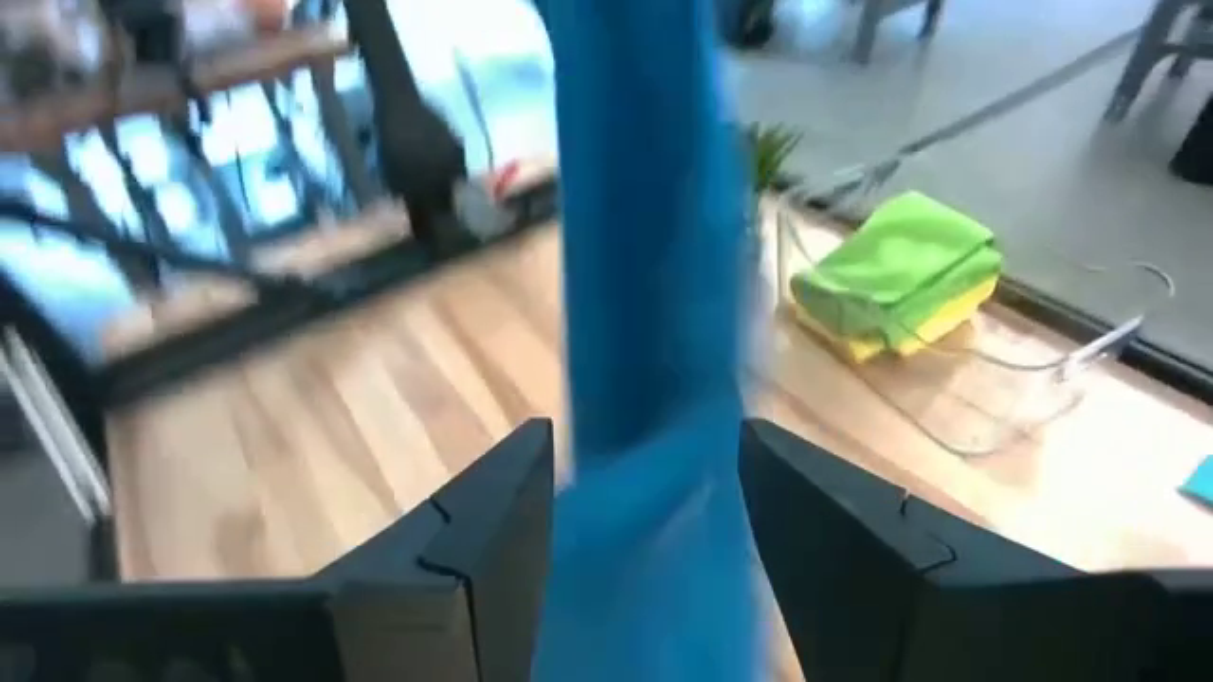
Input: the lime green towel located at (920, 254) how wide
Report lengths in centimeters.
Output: 10.0
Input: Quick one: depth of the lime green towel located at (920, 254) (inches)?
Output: 20.0
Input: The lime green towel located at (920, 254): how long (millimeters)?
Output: 153
